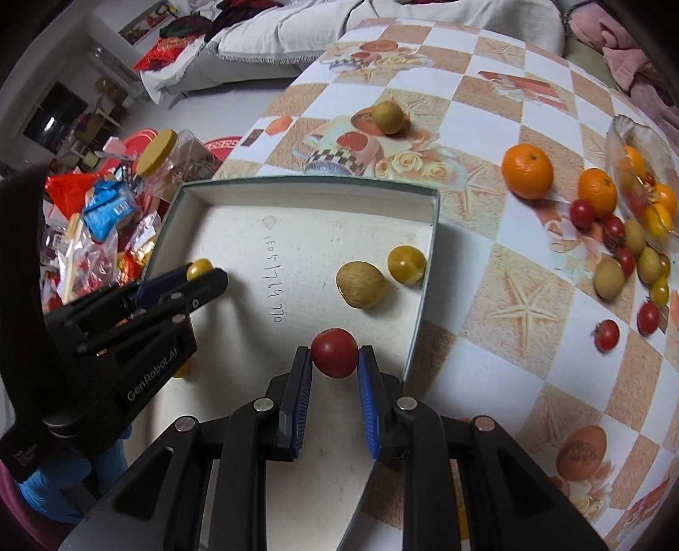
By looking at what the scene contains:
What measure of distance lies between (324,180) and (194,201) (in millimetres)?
138

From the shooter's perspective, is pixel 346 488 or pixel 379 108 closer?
pixel 346 488

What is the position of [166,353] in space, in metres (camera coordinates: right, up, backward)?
(-0.068, -0.026, -0.090)

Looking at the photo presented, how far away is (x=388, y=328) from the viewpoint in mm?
145

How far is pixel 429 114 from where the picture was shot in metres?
0.176

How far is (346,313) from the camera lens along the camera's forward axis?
154 millimetres

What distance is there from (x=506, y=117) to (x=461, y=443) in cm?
24.4

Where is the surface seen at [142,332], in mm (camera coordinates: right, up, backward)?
(-85, -19, -93)

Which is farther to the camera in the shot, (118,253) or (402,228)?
(118,253)

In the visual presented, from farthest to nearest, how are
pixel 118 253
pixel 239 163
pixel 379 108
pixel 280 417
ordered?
pixel 118 253 → pixel 239 163 → pixel 379 108 → pixel 280 417

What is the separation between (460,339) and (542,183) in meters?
0.113

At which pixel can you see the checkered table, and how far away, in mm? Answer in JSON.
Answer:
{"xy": [531, 339], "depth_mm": 119}

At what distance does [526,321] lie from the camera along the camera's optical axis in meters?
0.122

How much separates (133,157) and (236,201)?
583 millimetres

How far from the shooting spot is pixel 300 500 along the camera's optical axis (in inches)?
5.20

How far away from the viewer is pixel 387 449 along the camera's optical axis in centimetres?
6.6

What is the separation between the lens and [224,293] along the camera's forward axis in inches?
7.28

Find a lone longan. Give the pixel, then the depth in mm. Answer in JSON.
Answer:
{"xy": [388, 118], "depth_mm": 163}

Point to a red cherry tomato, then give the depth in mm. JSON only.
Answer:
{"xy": [334, 352], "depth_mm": 114}

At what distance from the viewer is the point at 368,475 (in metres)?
0.124
